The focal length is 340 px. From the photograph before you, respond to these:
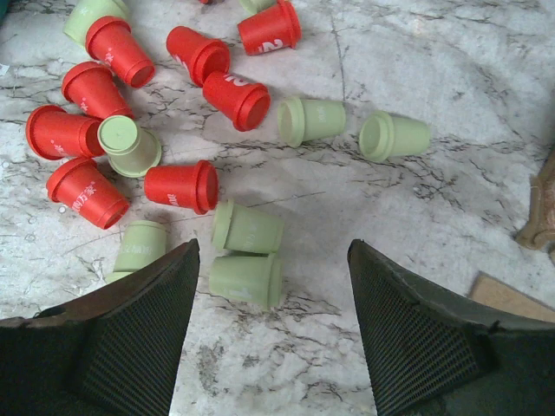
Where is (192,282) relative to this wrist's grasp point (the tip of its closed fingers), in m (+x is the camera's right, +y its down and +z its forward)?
(-0.029, 0.012, -0.011)

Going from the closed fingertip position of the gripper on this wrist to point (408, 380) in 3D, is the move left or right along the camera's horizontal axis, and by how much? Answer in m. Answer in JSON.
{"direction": "right", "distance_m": 0.037}

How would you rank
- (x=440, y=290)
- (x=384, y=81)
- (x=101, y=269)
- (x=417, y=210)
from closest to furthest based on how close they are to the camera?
(x=440, y=290) < (x=101, y=269) < (x=417, y=210) < (x=384, y=81)

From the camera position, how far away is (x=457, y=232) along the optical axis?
0.255 metres

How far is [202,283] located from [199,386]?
65mm

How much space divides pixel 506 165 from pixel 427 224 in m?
0.086

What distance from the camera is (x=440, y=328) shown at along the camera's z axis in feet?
0.220

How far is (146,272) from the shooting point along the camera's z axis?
104 millimetres

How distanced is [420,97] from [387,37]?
61 mm

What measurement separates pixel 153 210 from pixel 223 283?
78mm

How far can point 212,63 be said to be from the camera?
242mm

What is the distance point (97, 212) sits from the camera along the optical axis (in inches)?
8.42

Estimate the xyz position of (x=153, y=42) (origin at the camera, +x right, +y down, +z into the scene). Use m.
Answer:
(-0.101, -0.135, 0.272)

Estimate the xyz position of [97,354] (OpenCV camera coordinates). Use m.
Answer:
(-0.035, 0.028, 0.065)

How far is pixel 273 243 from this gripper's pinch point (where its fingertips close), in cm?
7.1

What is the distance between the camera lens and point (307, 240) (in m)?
0.245

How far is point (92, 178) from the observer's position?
0.706 feet

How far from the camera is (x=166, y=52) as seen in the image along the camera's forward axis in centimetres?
27.1

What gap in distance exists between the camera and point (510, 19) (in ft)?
1.000

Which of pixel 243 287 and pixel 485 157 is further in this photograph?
pixel 485 157

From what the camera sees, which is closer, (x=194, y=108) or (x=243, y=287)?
(x=243, y=287)

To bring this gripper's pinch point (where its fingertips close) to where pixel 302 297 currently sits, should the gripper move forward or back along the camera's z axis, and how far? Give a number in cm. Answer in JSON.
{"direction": "forward", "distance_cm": 8.7}

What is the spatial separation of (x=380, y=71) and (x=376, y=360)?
245 mm

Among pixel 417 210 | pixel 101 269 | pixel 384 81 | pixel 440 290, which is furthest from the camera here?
pixel 384 81

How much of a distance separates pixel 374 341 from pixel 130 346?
74mm

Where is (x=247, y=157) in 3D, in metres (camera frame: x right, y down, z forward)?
(-0.024, -0.040, 0.256)

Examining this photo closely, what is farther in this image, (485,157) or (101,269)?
(485,157)
